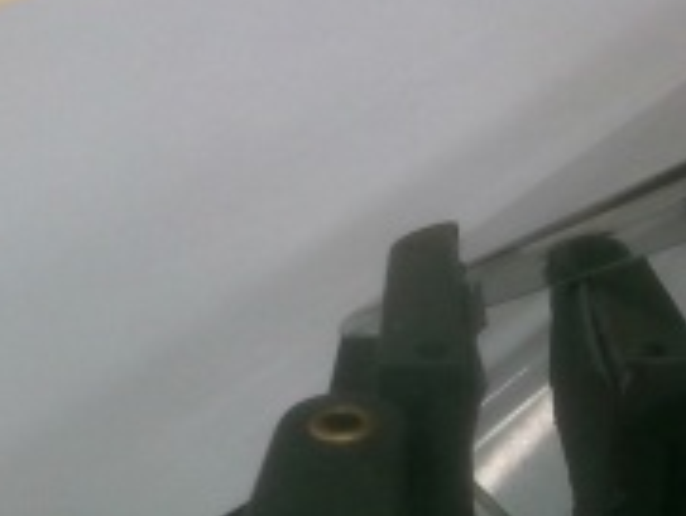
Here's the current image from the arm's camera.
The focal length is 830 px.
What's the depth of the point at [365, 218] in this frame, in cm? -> 24.1 centimetres
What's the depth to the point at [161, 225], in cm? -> 24.1 centimetres
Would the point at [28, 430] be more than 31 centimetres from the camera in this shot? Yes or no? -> no
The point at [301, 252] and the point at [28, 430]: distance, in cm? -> 8.2 centimetres
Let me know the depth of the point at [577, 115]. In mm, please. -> 266 millimetres
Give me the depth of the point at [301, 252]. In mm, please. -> 234 millimetres
